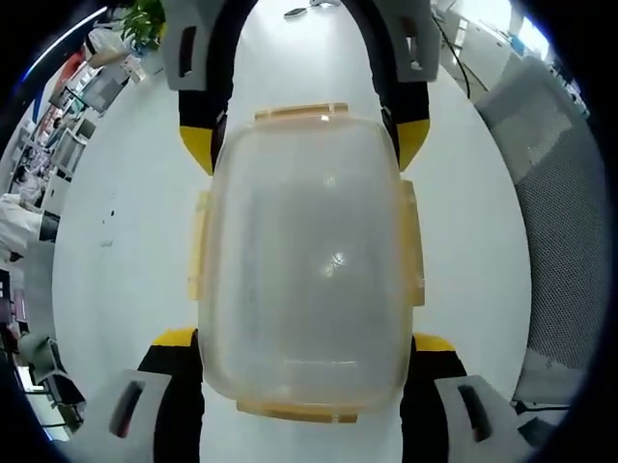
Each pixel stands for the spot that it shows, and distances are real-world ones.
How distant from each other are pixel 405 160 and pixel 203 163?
4.91 inches

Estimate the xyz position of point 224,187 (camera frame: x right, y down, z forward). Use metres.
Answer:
(-0.049, -0.031, 0.114)

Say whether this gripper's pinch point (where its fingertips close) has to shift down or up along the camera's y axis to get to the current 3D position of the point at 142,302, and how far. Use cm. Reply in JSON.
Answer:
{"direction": "down", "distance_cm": 2.6}

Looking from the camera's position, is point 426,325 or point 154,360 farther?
point 426,325

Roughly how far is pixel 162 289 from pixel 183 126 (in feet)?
0.58

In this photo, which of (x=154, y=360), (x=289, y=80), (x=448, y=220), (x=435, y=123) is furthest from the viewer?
(x=289, y=80)

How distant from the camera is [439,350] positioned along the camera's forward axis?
7.0 cm

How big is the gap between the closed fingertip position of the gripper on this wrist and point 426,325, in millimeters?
106

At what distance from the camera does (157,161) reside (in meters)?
0.23

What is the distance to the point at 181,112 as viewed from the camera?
2.89 inches

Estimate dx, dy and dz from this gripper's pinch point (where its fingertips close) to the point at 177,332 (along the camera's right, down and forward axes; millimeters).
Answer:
(-63, -3, -42)

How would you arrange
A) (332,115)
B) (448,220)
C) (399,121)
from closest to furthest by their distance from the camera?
(399,121) → (332,115) → (448,220)

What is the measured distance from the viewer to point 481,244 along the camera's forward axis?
143mm

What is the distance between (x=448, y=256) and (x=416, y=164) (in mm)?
93

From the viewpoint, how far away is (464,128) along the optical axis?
17.4 centimetres

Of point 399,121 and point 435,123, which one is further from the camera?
point 435,123

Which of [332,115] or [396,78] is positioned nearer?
[396,78]

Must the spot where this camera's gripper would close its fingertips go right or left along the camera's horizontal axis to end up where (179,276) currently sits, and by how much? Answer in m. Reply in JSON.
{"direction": "left", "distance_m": 0.127}

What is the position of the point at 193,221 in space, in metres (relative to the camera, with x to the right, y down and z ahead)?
(-0.116, -0.019, 0.190)

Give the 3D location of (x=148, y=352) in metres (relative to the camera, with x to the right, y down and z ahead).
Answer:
(-0.068, 0.049, 0.059)

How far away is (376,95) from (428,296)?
0.774ft

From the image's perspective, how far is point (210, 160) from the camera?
10.8 cm

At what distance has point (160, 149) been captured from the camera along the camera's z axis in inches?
9.20

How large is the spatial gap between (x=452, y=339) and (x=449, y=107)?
28.3 cm

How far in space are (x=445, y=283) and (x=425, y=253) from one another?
3.3 centimetres

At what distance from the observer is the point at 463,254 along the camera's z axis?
0.14 meters

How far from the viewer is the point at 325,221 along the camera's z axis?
103 millimetres
